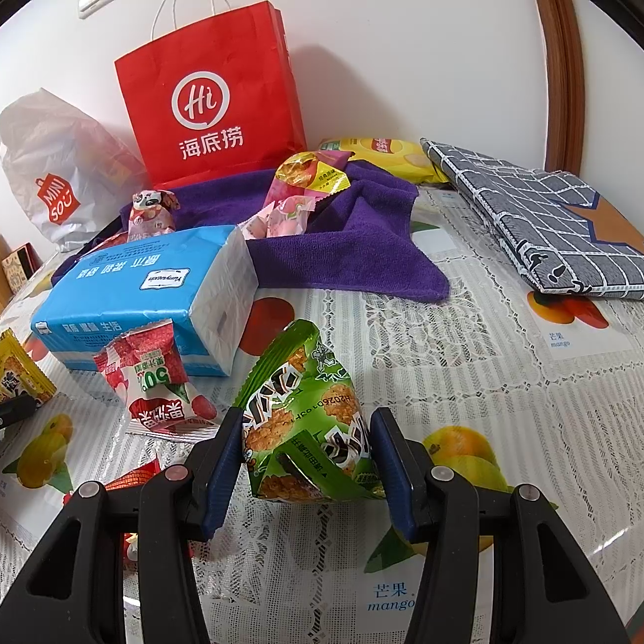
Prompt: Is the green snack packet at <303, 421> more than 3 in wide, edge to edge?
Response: no

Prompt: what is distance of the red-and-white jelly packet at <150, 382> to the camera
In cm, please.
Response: ~12.4 cm

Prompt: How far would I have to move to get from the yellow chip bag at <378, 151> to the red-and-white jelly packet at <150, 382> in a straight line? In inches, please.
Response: ~15.2 in

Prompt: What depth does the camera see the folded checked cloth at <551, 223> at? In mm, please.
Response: ~216 mm

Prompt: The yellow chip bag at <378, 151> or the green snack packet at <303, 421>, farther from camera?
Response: the yellow chip bag

